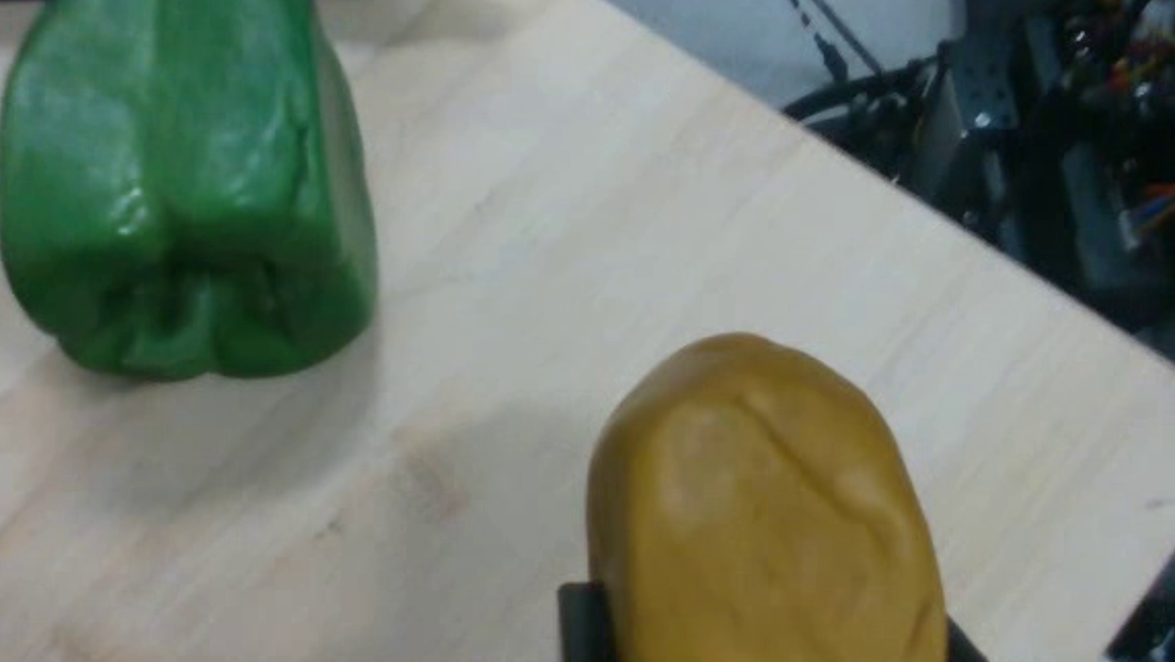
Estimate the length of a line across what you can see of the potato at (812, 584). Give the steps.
True size ≈ 4.1 cm
Endpoints: (611, 636), (934, 554)
Size in the image = √((934 − 611)² + (636 − 554)²) = 333 px
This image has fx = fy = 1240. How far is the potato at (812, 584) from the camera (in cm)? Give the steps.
Distance = focal length × true size / size in the image = 1240 × 4.1 / 333 = 15.3 cm
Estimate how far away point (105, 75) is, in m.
0.232
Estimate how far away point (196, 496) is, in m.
0.263
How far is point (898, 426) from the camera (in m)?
0.266
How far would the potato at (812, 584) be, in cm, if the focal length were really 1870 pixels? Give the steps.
Distance = focal length × true size / size in the image = 1870 × 4.1 / 333 = 23.0 cm
